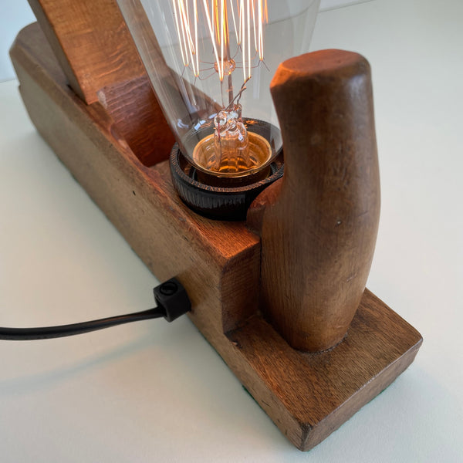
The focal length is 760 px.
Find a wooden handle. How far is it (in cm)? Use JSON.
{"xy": [319, 198], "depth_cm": 30.0}
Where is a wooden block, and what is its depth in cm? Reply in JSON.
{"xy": [211, 266], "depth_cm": 34.1}
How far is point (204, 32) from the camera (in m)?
0.354
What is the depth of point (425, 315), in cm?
41.5
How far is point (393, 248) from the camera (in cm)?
45.6
